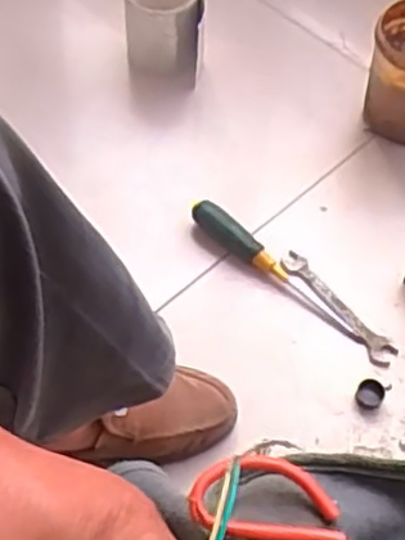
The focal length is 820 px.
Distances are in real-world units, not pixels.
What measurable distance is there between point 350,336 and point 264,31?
531mm

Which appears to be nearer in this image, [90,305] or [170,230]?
[90,305]

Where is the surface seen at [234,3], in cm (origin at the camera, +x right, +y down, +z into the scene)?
(4.7, -39.3, 119.9)

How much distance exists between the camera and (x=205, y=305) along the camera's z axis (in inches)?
34.19

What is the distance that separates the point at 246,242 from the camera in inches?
35.38

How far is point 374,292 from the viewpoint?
2.857ft

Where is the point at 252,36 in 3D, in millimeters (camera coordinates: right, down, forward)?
(73, -339, 1184)

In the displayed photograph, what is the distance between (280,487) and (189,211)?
1.670ft

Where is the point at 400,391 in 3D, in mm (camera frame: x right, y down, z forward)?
(195, 119, 813)

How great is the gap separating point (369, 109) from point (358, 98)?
0.06m

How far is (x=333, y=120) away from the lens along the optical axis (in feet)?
3.27

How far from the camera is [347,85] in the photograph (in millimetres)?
1033

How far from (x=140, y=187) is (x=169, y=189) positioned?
0.03 m

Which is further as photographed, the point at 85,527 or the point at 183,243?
the point at 183,243

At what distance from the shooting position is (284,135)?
3.246 ft

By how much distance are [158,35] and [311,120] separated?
225 mm

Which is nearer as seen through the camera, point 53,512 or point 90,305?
point 53,512

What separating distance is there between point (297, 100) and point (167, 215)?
0.24m

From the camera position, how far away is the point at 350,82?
1.03 meters

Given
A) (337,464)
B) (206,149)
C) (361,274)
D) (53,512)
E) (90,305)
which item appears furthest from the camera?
(206,149)

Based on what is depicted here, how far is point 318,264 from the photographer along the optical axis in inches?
35.09

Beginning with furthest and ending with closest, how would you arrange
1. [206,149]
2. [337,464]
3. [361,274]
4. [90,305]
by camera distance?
[206,149] > [361,274] > [90,305] > [337,464]

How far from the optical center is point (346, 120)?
99.7 cm
